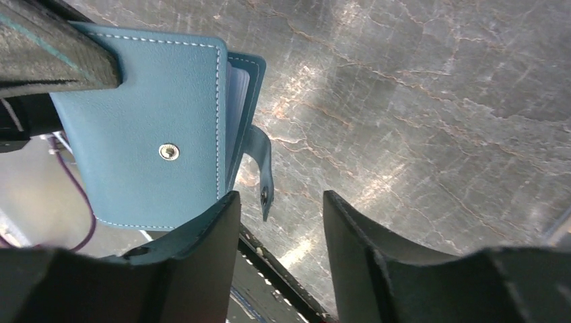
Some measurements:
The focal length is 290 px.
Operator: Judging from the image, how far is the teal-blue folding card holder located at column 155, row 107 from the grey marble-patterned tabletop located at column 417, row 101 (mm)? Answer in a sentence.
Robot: A straight line from the teal-blue folding card holder located at column 155, row 107 to the grey marble-patterned tabletop located at column 417, row 101 would be 187 millimeters long.
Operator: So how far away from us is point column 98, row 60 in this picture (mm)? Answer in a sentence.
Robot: The image puts point column 98, row 60 at a depth of 105 millimeters.
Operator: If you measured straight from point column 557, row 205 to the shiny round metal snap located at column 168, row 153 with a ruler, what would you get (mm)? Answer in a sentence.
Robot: The distance separating point column 557, row 205 and the shiny round metal snap located at column 168, row 153 is roughly 259 millimeters.
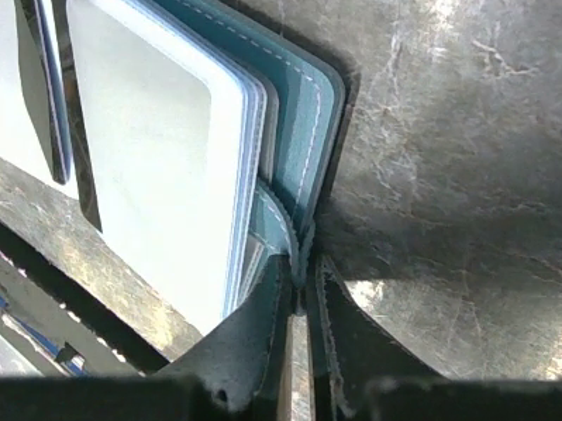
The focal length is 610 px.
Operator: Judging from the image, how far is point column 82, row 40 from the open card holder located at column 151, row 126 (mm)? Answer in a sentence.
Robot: A straight line from point column 82, row 40 to the open card holder located at column 151, row 126 would be 27 millimeters long.
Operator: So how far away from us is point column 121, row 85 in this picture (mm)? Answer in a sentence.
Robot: The image puts point column 121, row 85 at a depth of 144 millimeters.
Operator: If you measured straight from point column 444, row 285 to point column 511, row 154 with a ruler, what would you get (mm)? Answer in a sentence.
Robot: The distance separating point column 444, row 285 and point column 511, row 154 is roughly 37 millimeters.
